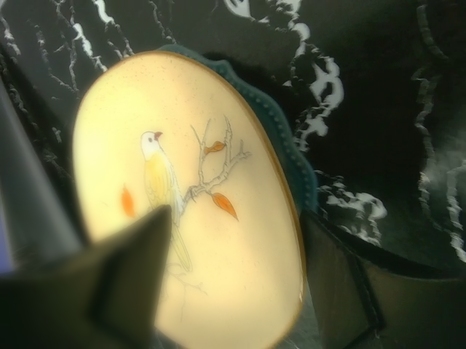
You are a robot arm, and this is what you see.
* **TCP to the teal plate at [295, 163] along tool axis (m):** 0.021
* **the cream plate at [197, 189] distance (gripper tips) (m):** 0.036
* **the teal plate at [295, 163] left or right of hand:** right
